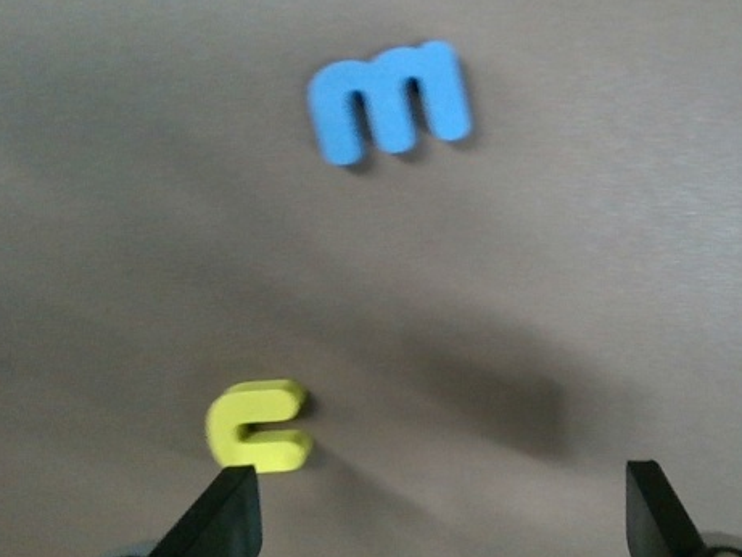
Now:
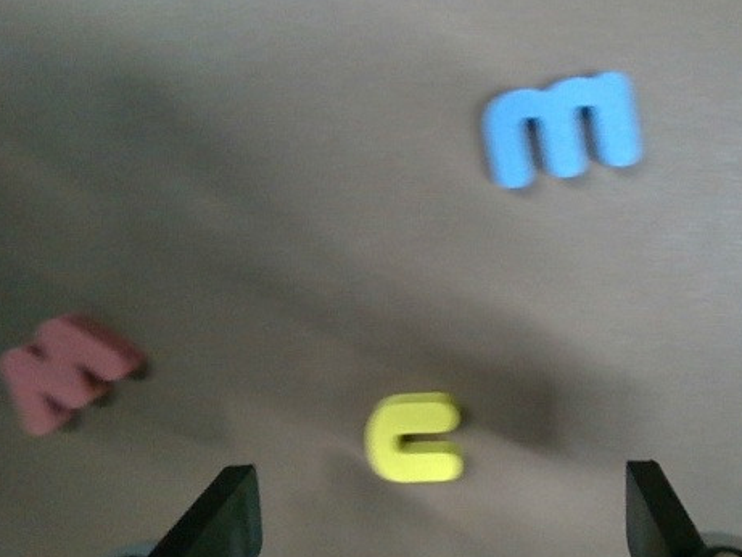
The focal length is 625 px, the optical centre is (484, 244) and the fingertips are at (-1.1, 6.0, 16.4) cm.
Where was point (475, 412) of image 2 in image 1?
[333, 401]
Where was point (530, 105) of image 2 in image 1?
[355, 77]
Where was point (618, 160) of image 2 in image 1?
[450, 133]
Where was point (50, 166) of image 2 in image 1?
out of view
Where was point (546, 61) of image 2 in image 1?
[372, 32]
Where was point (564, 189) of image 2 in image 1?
[399, 165]
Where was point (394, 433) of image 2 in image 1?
[236, 422]
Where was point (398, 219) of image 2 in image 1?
[232, 200]
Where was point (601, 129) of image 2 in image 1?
[429, 102]
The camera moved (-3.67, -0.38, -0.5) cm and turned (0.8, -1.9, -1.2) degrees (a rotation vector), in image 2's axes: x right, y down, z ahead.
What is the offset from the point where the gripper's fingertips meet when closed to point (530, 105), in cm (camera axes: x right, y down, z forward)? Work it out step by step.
Same point in image 1: (355, 77)
Lens distortion: small
Without the rotation = (355, 77) rotated by (-0.8, 1.9, 1.2) degrees = (380, 85)
Parallax in x = 380 - 530 = -150 px
Pixels from centre = 380 - 484 = -104 px
Depth = (focal length * move right - pixels from centre * move ahead) / parallax = (625 * (-3.67) - (-104) * (-0.5)) / (-150) = (-2293.75 - 52) / (-150) = -2345.75 / (-150) = 15.6 cm
Right of the camera = (x - centre x) * depth / focal length = (530 - 484) * 15.6 / 625 = 1.1 cm
Down from the camera = (y - centre y) * depth / focal length = (105 - 244) * 15.6 / 625 = -3.5 cm
Offset = (right, down, depth) - fingertips = (1.1, -3.5, 15.6) - (-1.1, 6.0, 16.4) = (2.2, -9.5, -0.8) cm
If I closed now, would that point be between the fingertips? no
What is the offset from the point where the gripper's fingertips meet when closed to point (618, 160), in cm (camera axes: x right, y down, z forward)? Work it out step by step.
Same point in image 1: (450, 133)
Lens distortion: small
Without the rotation = (450, 133) rotated by (-0.8, 1.9, 1.2) degrees = (473, 142)
Parallax in x = 473 - 618 = -145 px
Pixels from centre = 473 - 484 = -11 px
Depth = (focal length * move right - pixels from centre * move ahead) / parallax = (625 * (-3.67) - (-11) * (-0.5)) / (-145) = (-2293.75 - 5.5) / (-145) = -2299.25 / (-145) = 15.9 cm
Right of the camera = (x - centre x) * depth / focal length = (618 - 484) * 15.9 / 625 = 3.4 cm
Down from the camera = (y - centre y) * depth / focal length = (160 - 244) * 15.9 / 625 = -2.1 cm
Offset = (right, down, depth) - fingertips = (3.4, -2.1, 15.9) - (-1.1, 6.0, 16.4) = (4.5, -8.1, -0.5) cm
If I closed now, would that point be between the fingertips? no
